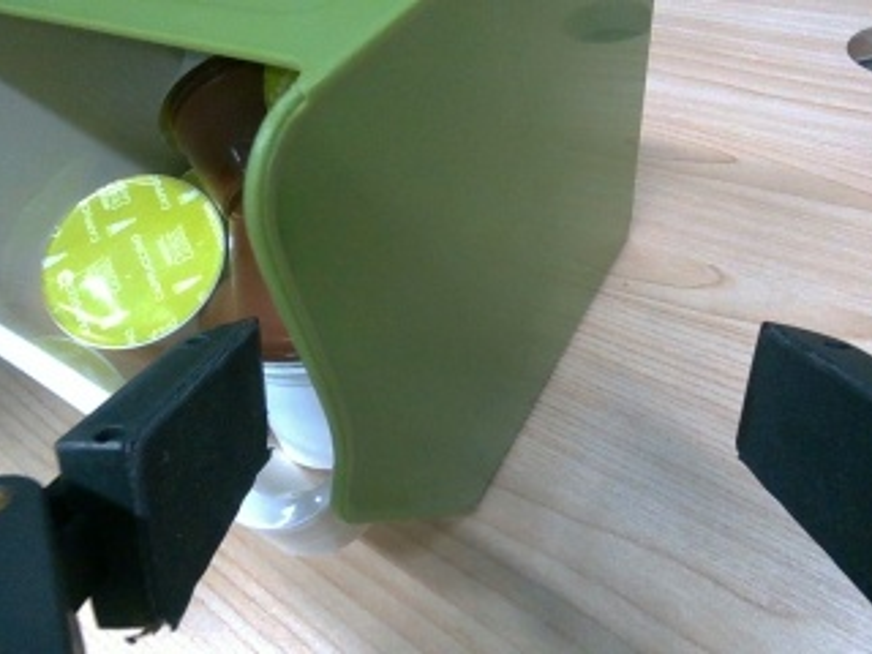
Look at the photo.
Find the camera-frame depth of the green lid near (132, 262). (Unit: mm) 164 millimetres
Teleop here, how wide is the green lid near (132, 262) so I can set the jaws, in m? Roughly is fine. 0.05 metres
